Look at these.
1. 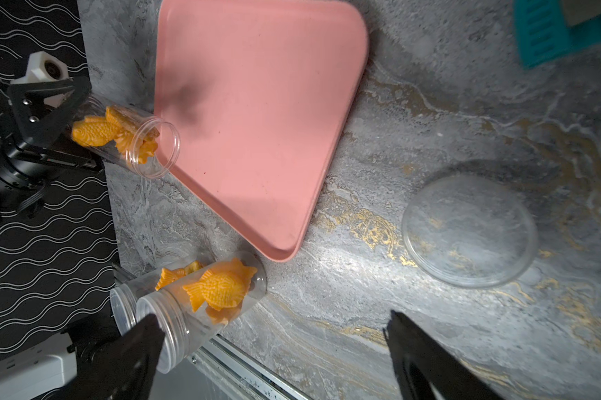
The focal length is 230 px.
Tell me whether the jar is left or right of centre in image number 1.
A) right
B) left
B)

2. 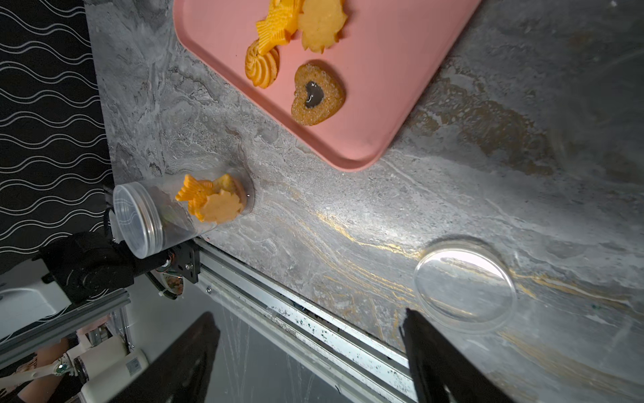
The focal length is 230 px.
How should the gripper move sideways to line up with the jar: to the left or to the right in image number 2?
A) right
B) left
B)

